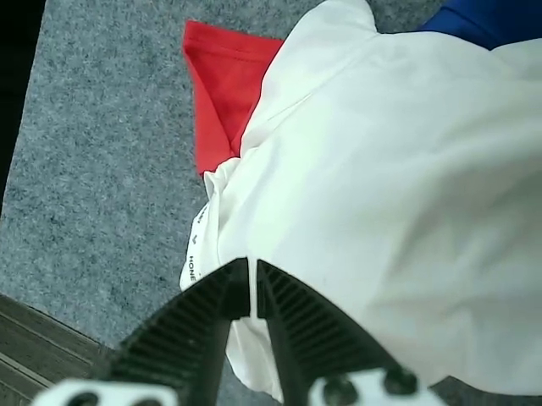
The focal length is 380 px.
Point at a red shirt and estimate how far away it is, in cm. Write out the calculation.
Position in the image: (224, 94)
Opposite edges: (204, 171), (234, 31)
Span in pixels = √((234 − 204)² + (171 − 31)²) = 143 px
Real span ≈ 9.5 cm
Distance from the camera = focal length × real span ÷ span in pixels = 380 × 9.5 ÷ 143 = 25.2 cm
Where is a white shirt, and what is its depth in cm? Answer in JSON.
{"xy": [381, 187], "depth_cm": 16.2}
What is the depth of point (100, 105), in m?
0.29
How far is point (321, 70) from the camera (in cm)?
21.2
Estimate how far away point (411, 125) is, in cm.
16.7
